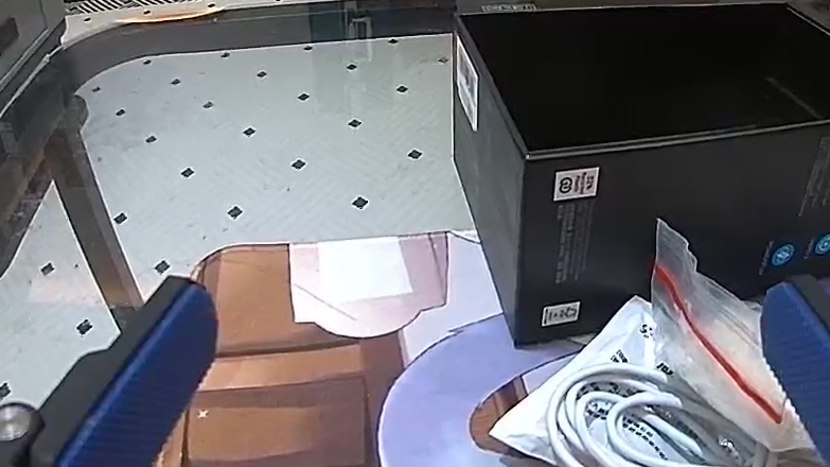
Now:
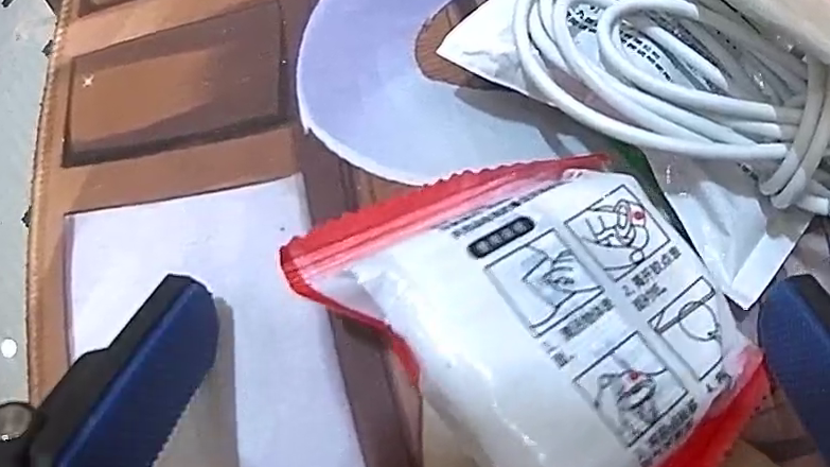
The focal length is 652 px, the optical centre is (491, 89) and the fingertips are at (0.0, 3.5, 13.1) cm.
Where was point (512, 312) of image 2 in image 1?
out of view
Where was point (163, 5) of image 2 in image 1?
[269, 366]
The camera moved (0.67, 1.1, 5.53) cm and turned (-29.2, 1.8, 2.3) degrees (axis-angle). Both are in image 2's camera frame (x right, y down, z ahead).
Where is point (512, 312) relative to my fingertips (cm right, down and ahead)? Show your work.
In image 1: out of view, so can't triangulate
Depth ≈ 9.0 cm
Right of the camera = (x − centre x) × depth / focal length = (512 − 491) × 9.0 / 652 = 0.3 cm
Down from the camera = (y − centre y) × depth / focal length = (312 − 89) × 9.0 / 652 = 3.1 cm
Offset = (right, down, depth) − fingertips = (0.3, 3.1, 9.0) − (0.0, 3.5, 13.1) = (0.3, -0.4, -4.1) cm
Would the fingertips close on that exact spot? maybe
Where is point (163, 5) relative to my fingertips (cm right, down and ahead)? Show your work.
In image 1: (269, 366)
Lens distortion: too large to triangulate
Depth ≈ 14.7 cm
Right of the camera ≈ -8.2 cm
Down from the camera ≈ -2.1 cm
Offset = (right, down, depth) − fingertips = (-8.2, -2.1, 14.7) − (0.0, 3.5, 13.1) = (-8.2, -5.6, 1.6) cm
Would the fingertips close on that exact spot? no
